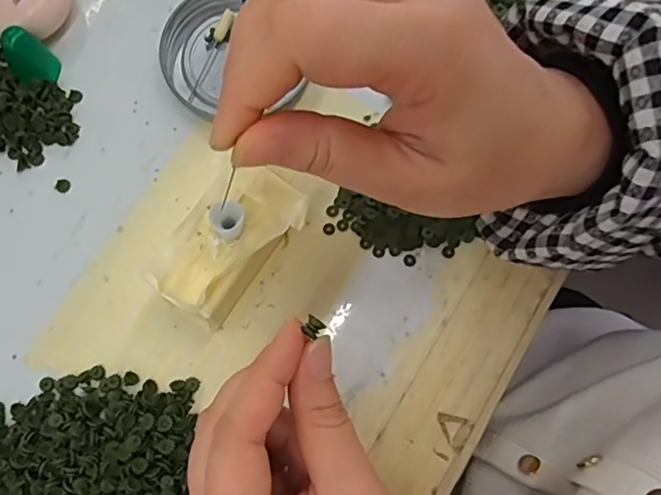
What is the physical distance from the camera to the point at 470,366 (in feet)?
0.850

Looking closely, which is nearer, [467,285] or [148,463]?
[148,463]

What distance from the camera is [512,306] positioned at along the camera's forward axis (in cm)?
26.9

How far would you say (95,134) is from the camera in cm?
28.0

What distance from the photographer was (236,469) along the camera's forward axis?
15.9 centimetres

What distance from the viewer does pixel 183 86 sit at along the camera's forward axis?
28.9 cm

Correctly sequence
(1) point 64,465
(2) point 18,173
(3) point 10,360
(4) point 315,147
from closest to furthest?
(4) point 315,147 → (1) point 64,465 → (3) point 10,360 → (2) point 18,173

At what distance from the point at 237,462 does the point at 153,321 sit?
113 millimetres

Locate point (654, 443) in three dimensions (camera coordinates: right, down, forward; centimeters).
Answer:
(12.9, 8.0, 22.9)

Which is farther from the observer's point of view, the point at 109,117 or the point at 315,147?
the point at 109,117

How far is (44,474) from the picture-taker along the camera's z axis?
21.8cm

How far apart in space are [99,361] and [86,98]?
0.141 metres

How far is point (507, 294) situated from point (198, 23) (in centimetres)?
21.2

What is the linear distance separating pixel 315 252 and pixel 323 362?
9.1 cm

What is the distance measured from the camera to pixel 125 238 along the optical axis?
264mm

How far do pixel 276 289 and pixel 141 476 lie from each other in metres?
0.105

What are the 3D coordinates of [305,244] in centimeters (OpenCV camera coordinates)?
(-1.3, -0.1, 26.7)

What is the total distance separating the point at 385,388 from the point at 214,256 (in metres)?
0.100

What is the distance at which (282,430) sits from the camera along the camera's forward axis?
0.639ft

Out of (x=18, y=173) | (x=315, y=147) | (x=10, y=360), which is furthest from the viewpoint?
(x=18, y=173)

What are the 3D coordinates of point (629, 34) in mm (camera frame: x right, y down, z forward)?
(93, -66, 193)

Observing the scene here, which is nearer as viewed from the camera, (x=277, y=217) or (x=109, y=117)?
(x=277, y=217)

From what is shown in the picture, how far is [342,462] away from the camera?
0.174 meters
